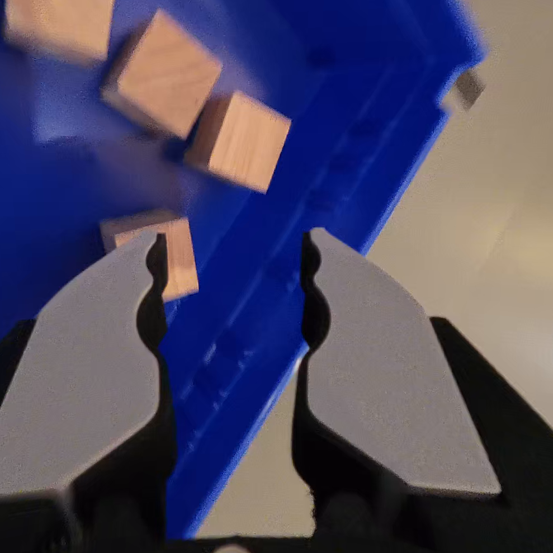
Prompt: What distance is there between point 240,407 and point 458,412? Measure in m. Leave out the unit.
Response: 0.155

Prompt: Point 156,78 and point 357,159: how much farther off is the second one? Measure in m. Leave out the unit.
Response: 0.043

Prompt: Can you tell if point 114,480 is more than 0.17 m away from the camera?
Response: no

Prompt: Less than 0.04 m between the lens and point 456,416?
Response: no

Prompt: I need to know which of point 240,407 and point 458,412 is farther from the camera.
Response: point 240,407

